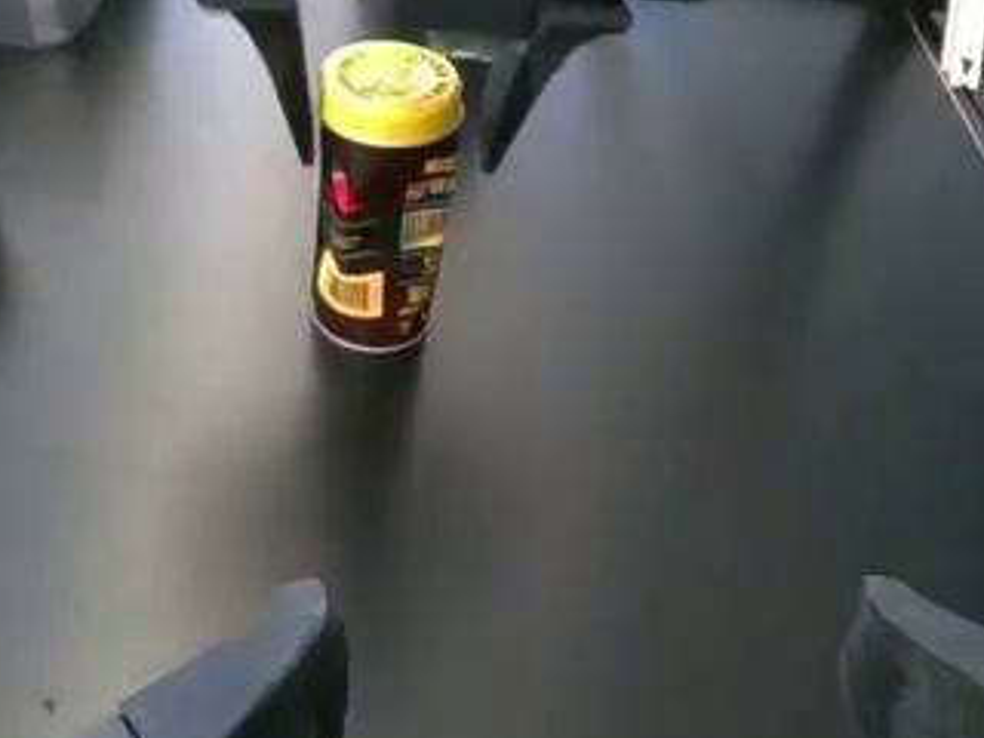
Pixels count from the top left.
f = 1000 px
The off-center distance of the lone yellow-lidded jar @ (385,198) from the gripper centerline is 51 mm left.
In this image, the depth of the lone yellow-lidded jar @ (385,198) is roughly 344 mm.
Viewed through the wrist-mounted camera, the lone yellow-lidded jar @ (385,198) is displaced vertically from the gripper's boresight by 25 mm up.
